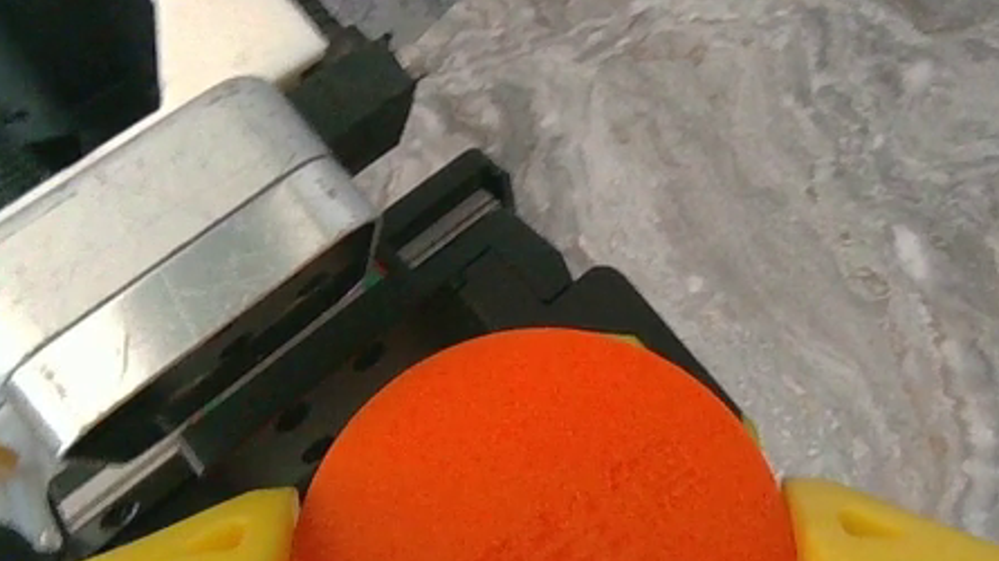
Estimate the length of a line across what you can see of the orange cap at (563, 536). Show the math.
Real size ≈ 4.5 cm
Edges: (295, 536), (791, 536)
Size in the image = 791 − 295 = 496 px
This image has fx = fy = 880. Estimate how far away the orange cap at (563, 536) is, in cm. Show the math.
Distance = focal length × real size / size in the image = 880 × 4.5 / 496 = 8.0 cm
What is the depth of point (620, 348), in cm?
8.8
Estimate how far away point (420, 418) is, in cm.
8.4
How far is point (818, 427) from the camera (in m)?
0.420
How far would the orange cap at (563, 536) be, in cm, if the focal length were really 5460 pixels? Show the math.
Distance = focal length × real size / size in the image = 5460 × 4.5 / 496 = 49.5 cm
